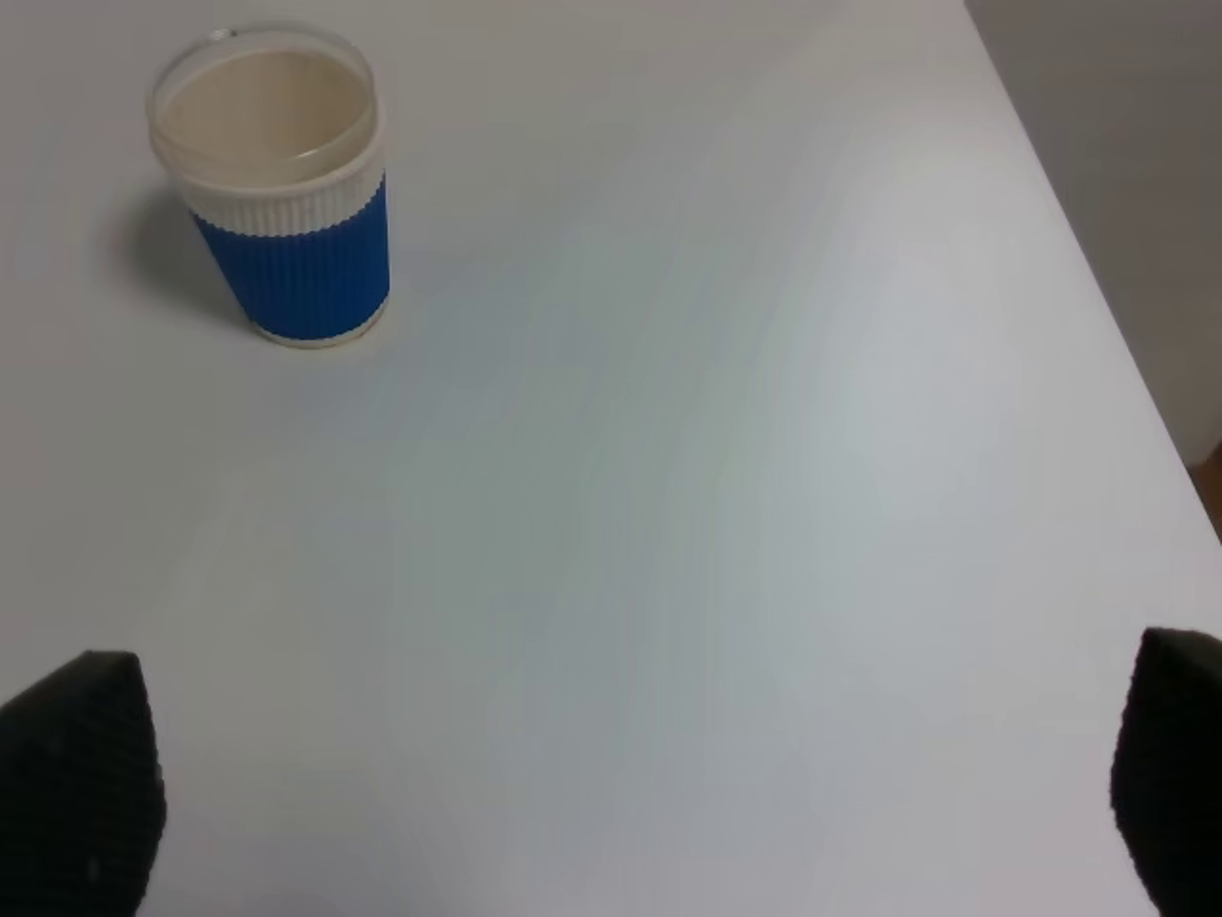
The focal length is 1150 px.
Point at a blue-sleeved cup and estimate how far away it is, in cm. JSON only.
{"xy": [289, 191], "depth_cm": 38.8}
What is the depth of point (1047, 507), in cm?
43.6
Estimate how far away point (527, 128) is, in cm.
55.0
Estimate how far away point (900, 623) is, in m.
0.404
